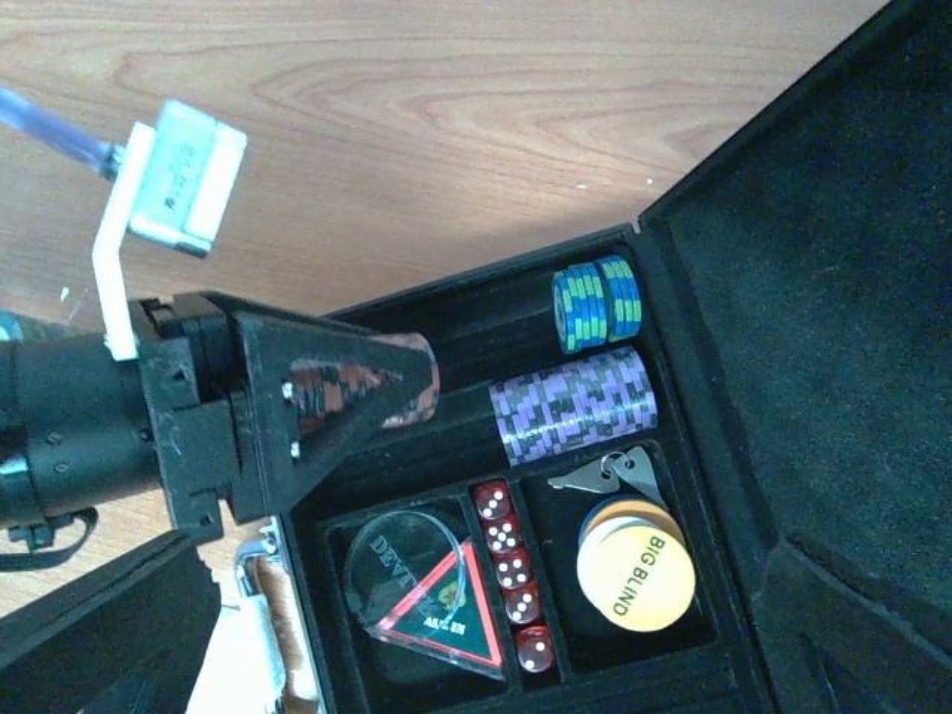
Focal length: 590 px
Q1. What is the forward (approach-axis) distance from the jaw tips to the yellow disc at pixel (643, 580)?
(1) 270 mm (2) 123 mm (3) 593 mm
A1. (2) 123 mm

Q2. How much up-down offset separates the yellow disc at pixel (643, 580) from the TCP's approach line in the tool frame?
(1) up by 135 mm (2) down by 135 mm
A2. (2) down by 135 mm

Q3. Say the depth of the case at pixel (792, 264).
(1) 207 mm (2) 126 mm (3) 76 mm
A3. (1) 207 mm

Q4. left or right to line up w/ the case?
(1) left (2) right
A4. (2) right

Q5. Is the yellow disc at pixel (643, 580) right of the gripper or left of it?
(1) right (2) left
A5. (1) right

